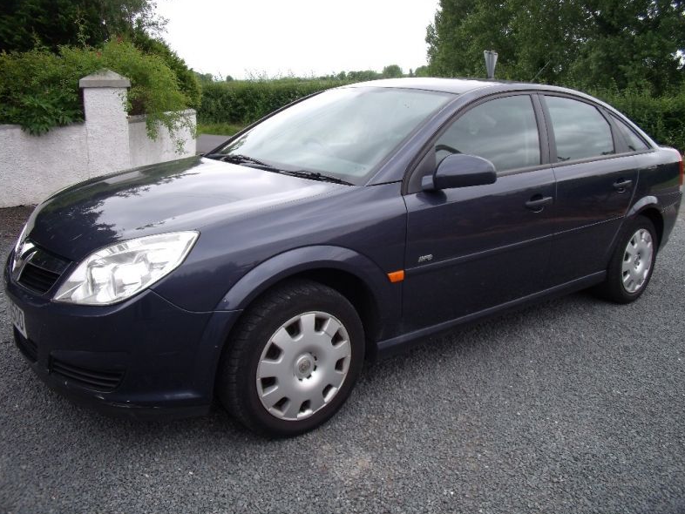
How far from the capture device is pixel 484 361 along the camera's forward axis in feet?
12.0

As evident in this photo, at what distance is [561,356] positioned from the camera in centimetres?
379

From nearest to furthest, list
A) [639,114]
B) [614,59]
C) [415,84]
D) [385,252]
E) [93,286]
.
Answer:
[93,286]
[385,252]
[415,84]
[639,114]
[614,59]

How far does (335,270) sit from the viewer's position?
9.39 ft

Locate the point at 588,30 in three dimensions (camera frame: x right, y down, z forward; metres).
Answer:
(9.32, -8.56, 23.79)

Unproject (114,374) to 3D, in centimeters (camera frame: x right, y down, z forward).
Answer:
(-89, 46, 245)

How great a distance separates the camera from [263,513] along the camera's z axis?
7.68 ft

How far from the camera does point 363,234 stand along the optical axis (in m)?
2.86

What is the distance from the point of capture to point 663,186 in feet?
15.2

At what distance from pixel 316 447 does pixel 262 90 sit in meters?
20.4

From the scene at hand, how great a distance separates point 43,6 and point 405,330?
7922 mm

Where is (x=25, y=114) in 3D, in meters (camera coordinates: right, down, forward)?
(-3.39, -1.52, 6.70)

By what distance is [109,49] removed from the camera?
7.69 metres

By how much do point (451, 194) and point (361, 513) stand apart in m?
1.61

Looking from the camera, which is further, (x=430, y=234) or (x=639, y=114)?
(x=639, y=114)

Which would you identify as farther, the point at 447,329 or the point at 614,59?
the point at 614,59

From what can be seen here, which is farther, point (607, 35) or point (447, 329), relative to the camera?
point (607, 35)

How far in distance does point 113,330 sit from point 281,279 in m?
0.69

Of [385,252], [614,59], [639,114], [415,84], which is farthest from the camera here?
[614,59]

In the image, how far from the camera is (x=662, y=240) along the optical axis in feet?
15.9

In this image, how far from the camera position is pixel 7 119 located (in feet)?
22.0

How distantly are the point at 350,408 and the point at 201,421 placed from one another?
721 mm

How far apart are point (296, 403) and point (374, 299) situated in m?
0.60
